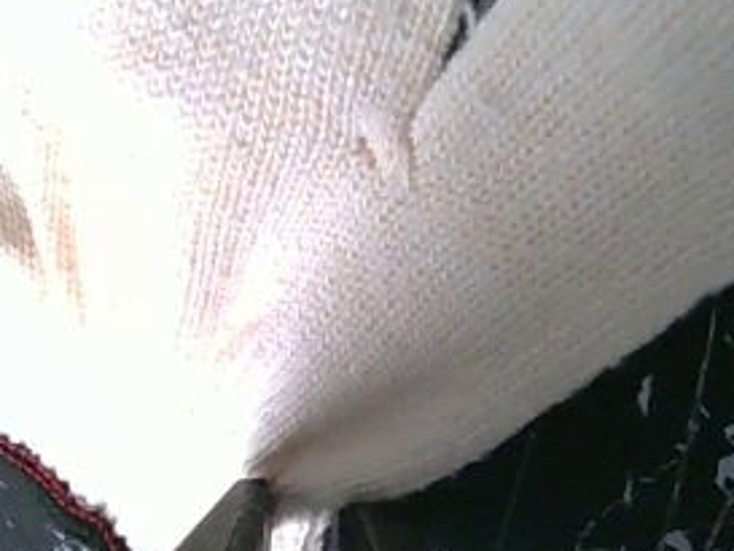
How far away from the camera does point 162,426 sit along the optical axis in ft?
0.492

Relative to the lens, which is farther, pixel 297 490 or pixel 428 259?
pixel 297 490

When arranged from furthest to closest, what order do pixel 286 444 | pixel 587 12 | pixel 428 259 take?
1. pixel 286 444
2. pixel 428 259
3. pixel 587 12

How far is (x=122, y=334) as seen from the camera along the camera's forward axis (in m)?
0.144

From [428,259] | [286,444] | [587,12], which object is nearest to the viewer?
[587,12]

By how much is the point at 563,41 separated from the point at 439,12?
1.3 cm

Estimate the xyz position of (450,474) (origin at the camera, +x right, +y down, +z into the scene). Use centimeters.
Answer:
(1.1, 2.6, 13.5)

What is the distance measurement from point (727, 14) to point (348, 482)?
0.077 m

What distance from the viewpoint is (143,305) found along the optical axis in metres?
0.138

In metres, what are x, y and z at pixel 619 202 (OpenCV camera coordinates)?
(0.022, -0.006, 0.093)

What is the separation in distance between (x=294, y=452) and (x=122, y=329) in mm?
30

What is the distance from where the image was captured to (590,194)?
0.093 metres

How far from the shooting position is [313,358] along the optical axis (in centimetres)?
12.4

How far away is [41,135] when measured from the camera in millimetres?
138

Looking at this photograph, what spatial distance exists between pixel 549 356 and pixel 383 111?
30mm

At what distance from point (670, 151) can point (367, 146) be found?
1.21 inches

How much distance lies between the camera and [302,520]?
0.144 m

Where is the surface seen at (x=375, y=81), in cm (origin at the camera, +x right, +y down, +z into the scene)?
(0.1, -1.8, 10.2)

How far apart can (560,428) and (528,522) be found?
17mm

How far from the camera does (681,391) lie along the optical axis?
0.107m

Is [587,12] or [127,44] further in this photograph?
[127,44]

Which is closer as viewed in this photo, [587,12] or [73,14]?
[587,12]

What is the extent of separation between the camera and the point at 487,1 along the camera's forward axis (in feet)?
0.317
